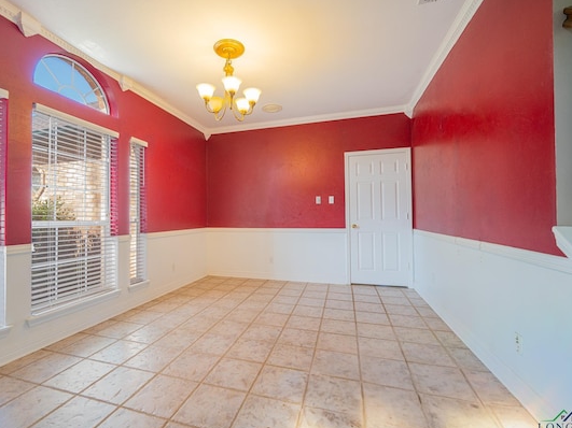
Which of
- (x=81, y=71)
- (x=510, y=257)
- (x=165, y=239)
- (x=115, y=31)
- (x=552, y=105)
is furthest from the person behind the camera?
(x=165, y=239)

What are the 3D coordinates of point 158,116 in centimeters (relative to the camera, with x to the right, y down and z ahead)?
(-179, -137, 349)

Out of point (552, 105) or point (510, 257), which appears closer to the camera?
point (552, 105)

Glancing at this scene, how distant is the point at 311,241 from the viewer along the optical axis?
4.43 meters

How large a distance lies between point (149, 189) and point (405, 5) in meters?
3.28

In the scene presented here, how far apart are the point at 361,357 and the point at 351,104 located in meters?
3.28

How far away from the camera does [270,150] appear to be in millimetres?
4560

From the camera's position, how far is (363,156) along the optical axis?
4235 millimetres

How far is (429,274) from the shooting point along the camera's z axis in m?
3.35

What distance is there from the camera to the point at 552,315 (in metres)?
1.45

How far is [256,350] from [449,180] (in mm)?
2354

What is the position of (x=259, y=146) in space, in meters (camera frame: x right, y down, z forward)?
(-0.51, -1.20, 4.60)

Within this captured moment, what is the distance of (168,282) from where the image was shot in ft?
12.1

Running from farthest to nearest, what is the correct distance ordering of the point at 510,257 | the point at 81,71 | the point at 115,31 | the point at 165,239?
the point at 165,239
the point at 81,71
the point at 115,31
the point at 510,257

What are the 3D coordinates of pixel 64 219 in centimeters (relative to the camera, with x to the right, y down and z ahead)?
(-211, 6, 231)

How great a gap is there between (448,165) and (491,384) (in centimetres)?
180

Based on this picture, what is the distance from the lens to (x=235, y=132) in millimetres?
4695

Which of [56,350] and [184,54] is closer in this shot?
[56,350]

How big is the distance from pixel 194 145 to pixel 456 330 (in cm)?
428

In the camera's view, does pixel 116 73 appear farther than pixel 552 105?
Yes

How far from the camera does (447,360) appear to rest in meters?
2.08

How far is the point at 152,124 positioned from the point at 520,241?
3866mm

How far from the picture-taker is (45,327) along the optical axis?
2.09m
